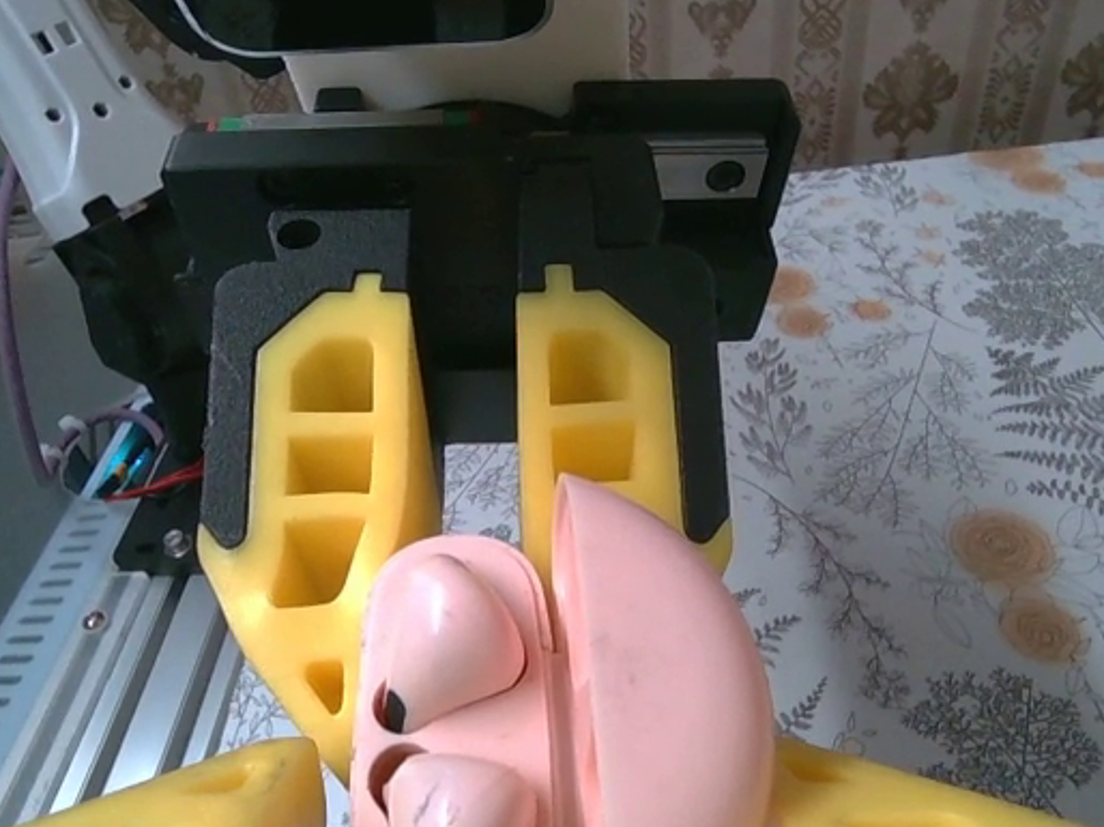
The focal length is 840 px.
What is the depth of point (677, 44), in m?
0.621
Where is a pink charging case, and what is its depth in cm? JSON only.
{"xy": [600, 724], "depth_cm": 6.9}
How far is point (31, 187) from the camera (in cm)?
35.0
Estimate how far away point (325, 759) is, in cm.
9.4
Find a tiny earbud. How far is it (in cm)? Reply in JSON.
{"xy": [462, 810], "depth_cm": 7.1}
